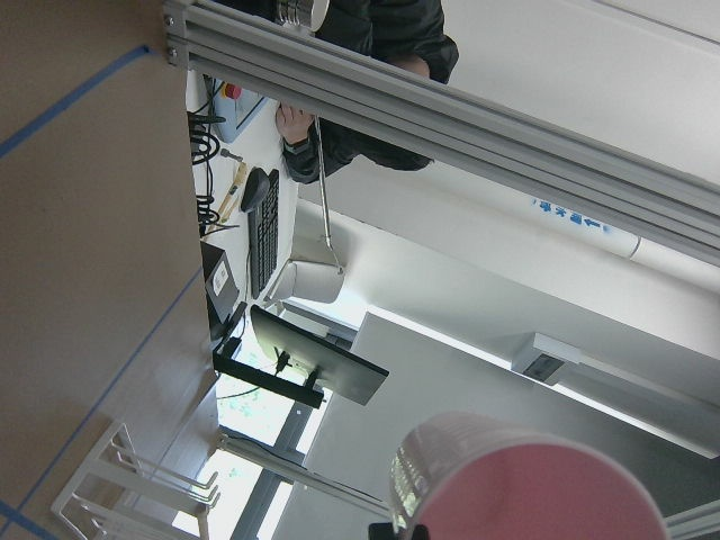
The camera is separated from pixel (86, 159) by 461 mm.
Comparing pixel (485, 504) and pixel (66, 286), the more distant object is pixel (66, 286).
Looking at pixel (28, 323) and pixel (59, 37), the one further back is pixel (28, 323).
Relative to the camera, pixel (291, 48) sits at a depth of 460 mm.
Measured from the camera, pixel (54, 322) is 508 mm away.
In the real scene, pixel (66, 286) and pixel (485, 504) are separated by 449 mm, point to point.
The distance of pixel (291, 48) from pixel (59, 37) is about 180 mm.
